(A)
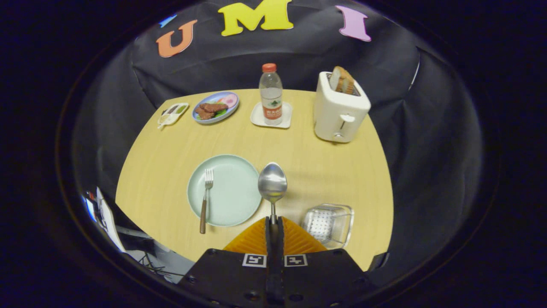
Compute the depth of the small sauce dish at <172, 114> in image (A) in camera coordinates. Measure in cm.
The depth is 48.4 centimeters.
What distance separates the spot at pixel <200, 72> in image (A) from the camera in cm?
Looks like 53.4 centimeters.
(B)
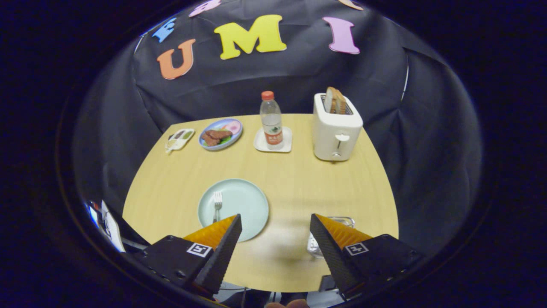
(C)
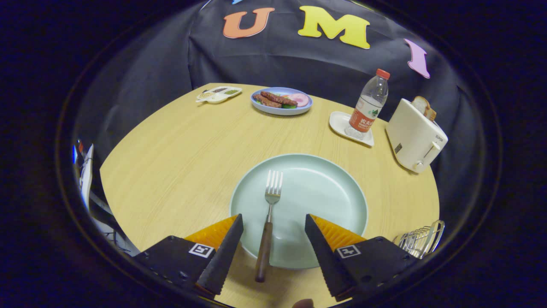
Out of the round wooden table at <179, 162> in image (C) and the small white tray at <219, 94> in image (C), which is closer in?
The nearer one is the round wooden table.
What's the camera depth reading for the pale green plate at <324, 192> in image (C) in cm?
Around 20.7 centimeters.
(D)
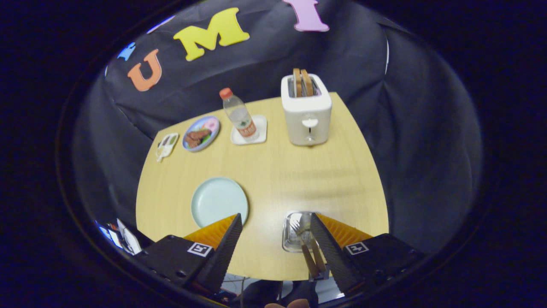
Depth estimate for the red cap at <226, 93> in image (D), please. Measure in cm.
Depth: 28.8 centimeters.
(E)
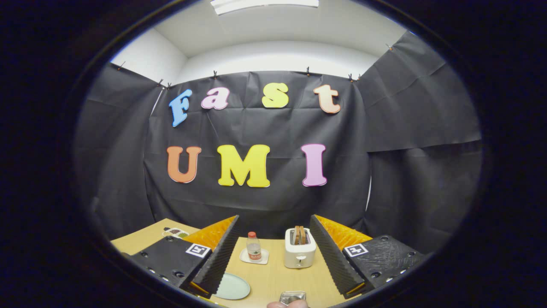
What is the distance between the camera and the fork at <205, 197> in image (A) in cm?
I'd estimate 28.9 centimeters.
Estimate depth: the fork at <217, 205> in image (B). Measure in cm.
I'd say 33.7 centimeters.
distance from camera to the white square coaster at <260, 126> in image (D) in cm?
51.0 centimeters, roughly.
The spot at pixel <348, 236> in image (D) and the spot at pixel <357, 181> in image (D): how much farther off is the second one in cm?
That's about 25.1 centimeters.
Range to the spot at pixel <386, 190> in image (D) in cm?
The spot at pixel <386, 190> in image (D) sits about 63.6 centimeters away.
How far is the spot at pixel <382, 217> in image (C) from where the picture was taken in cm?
Roughly 16.8 centimeters from the viewpoint.
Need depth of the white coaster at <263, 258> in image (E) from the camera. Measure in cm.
The depth is 47.2 centimeters.
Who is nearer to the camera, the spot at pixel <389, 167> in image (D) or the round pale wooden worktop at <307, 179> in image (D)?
The round pale wooden worktop at <307, 179> in image (D) is closest.
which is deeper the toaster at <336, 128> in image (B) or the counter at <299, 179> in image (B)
The counter is farther.
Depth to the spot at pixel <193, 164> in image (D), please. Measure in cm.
Somewhere near 47.7 centimeters.
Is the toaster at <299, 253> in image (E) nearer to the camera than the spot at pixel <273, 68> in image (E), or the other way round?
The toaster at <299, 253> in image (E) is the nearer one.
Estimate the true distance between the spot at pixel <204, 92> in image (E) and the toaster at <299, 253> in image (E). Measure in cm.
128.3 centimeters
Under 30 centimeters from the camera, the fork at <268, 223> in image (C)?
Yes
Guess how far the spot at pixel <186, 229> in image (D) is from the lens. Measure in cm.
The spot at pixel <186, 229> in image (D) sits about 32.6 centimeters away.
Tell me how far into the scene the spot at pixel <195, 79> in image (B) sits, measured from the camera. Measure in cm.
I'd estimate 55.3 centimeters.
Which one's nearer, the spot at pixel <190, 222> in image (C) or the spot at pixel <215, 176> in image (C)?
That would be the spot at pixel <190, 222> in image (C).
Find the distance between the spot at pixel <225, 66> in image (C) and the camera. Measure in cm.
Maybe 59.2 centimeters.
